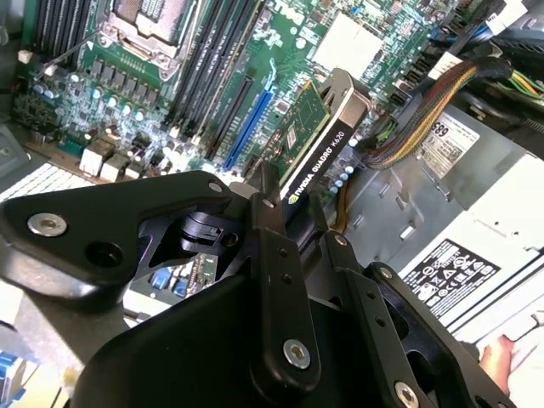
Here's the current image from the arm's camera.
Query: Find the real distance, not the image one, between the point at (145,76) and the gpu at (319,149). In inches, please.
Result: Around 9.3in.
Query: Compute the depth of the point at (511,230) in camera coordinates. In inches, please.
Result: Around 8.2in.
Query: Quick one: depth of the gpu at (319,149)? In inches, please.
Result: Around 5.1in.
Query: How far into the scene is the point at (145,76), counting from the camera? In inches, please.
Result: Around 11.9in.
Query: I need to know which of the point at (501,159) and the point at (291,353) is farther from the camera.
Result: The point at (501,159).
